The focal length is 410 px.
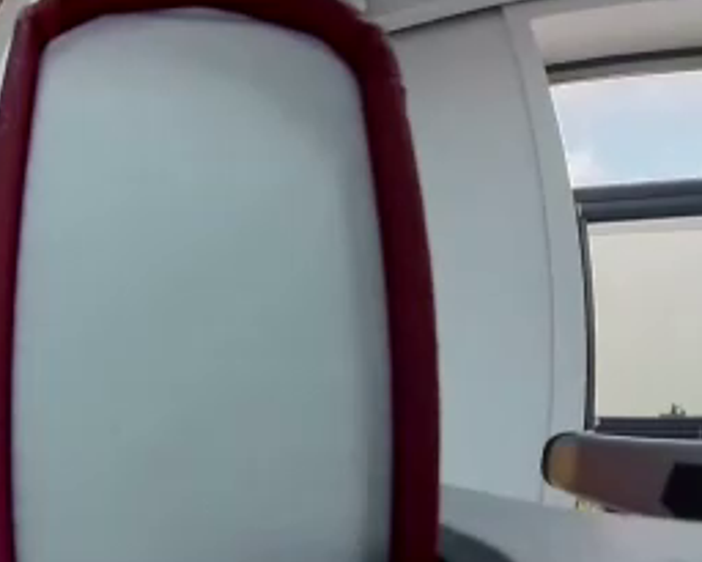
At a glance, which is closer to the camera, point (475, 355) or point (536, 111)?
point (475, 355)

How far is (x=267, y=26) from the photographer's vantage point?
64 millimetres

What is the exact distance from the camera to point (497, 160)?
5.159 feet

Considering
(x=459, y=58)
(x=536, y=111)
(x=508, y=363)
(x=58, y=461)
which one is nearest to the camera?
(x=58, y=461)

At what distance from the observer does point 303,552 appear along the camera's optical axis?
54mm

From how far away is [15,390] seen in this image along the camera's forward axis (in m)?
0.041

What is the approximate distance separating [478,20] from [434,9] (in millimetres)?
207

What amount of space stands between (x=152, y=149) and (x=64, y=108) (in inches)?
0.66

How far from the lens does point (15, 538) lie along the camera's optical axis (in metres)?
0.039

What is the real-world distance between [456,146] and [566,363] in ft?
2.819

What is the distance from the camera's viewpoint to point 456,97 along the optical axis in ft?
5.545

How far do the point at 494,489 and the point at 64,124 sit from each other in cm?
147.1

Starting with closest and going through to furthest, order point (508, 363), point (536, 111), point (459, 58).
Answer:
point (508, 363)
point (536, 111)
point (459, 58)

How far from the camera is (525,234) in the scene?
147.1cm

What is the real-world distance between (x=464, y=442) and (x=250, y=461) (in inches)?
56.12

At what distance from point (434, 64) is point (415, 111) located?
255mm

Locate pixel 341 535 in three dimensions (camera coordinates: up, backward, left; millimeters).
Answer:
(-37, -57, -1)

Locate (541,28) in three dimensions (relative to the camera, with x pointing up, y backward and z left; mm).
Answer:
(1074, -1730, -915)

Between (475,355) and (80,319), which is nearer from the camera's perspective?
(80,319)

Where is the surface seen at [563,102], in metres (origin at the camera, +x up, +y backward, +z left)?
(0.802, -1.918, -1.042)

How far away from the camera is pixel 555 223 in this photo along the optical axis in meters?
1.434

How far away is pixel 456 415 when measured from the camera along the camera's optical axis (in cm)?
137.1

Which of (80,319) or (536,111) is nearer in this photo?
(80,319)
